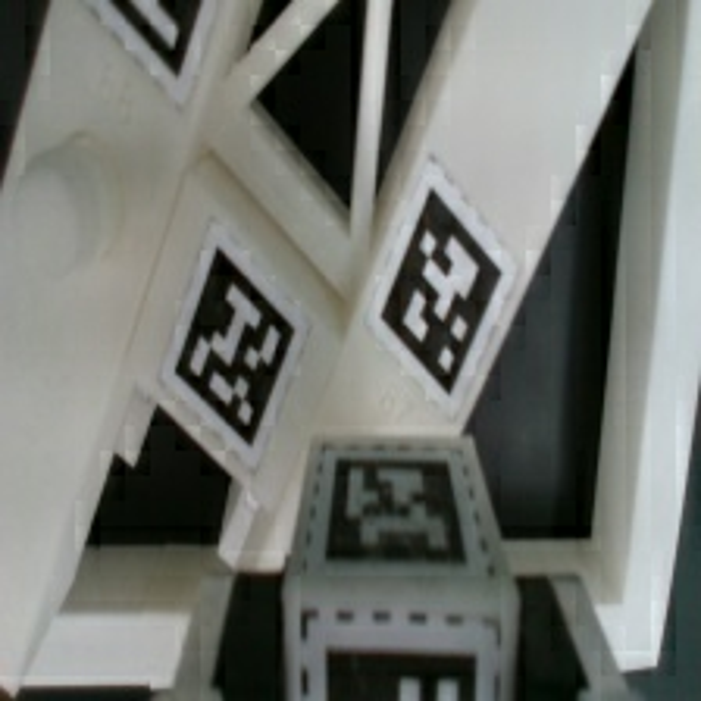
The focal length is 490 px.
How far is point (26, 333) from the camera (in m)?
0.108
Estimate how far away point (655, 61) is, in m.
0.184
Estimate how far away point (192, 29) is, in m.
0.098
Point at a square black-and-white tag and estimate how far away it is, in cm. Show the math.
Position in the image: (236, 355)
Endpoints: (180, 326), (296, 365)
Apparent size = sqrt((296 - 180)**2 + (365 - 326)**2) = 122 px
Physical size ~ 2.6 cm
Depth = focal length * physical size / apparent size = 490 * 2.6 / 122 = 10.4 cm
